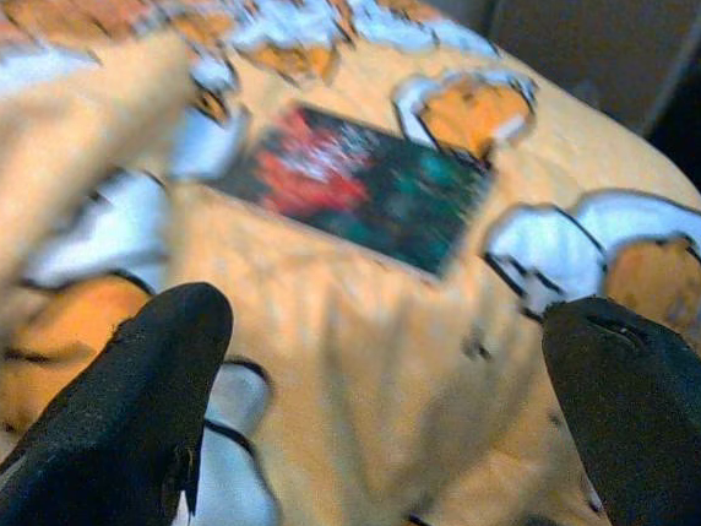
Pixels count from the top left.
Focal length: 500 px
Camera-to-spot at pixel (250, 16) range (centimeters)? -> approx. 61.7 centimetres
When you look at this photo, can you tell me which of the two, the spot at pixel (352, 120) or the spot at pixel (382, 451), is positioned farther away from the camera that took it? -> the spot at pixel (352, 120)
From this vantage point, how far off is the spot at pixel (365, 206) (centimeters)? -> approx. 35.0 centimetres
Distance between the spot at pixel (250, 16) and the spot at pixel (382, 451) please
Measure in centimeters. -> approx. 54.1 centimetres
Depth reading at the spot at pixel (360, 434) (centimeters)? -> approx. 28.7 centimetres
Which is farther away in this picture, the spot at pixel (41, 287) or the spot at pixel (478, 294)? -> the spot at pixel (478, 294)
